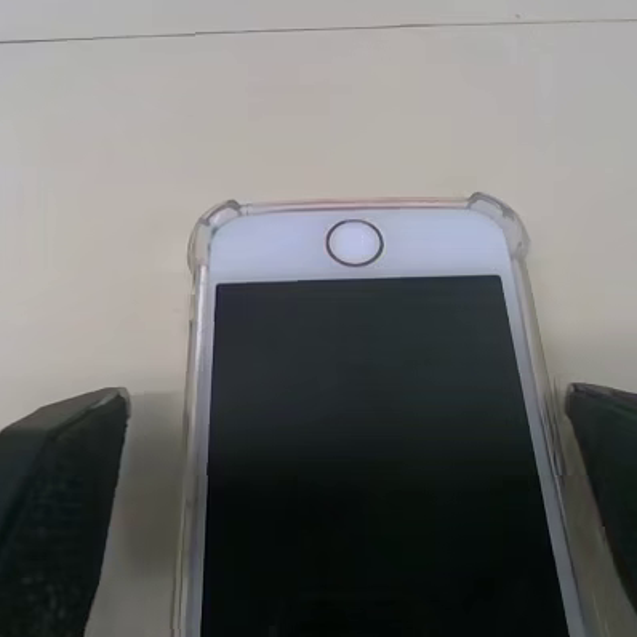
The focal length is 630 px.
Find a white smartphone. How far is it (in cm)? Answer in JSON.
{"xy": [378, 580], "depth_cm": 8.5}
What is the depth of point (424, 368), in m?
0.102
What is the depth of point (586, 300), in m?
0.121
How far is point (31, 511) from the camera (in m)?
0.064
